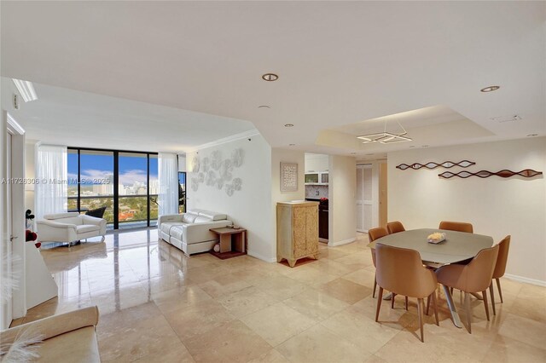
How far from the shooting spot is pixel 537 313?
2.91 m

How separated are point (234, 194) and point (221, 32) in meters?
4.74

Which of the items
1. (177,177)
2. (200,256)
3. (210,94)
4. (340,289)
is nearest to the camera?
(210,94)

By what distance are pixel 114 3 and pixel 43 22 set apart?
430 millimetres

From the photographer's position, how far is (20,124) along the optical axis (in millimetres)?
2873

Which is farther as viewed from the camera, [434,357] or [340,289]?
[340,289]

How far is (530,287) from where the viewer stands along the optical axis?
3.65 metres

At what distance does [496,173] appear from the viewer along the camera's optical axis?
161 inches

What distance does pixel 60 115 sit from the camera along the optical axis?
3996 millimetres

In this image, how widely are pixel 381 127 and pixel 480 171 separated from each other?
182 cm

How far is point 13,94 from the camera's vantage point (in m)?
2.56

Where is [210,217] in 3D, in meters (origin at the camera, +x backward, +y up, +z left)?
(-5.98, -0.88, 1.52)

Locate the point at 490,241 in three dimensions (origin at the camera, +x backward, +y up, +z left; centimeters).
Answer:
(-317, -77, -280)

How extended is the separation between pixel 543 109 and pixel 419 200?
9.33 ft

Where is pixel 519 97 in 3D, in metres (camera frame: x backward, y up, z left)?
(-2.17, 0.74, -2.17)

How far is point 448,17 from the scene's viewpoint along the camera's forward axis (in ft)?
3.85

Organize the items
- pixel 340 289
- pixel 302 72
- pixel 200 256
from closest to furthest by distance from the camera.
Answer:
pixel 302 72 < pixel 340 289 < pixel 200 256

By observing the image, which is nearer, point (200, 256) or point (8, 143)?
point (8, 143)

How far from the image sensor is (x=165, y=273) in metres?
4.26

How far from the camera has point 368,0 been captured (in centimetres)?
107

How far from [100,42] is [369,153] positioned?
5.45 metres

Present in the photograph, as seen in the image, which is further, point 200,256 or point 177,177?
point 177,177

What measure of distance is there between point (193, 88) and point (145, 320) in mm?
2567
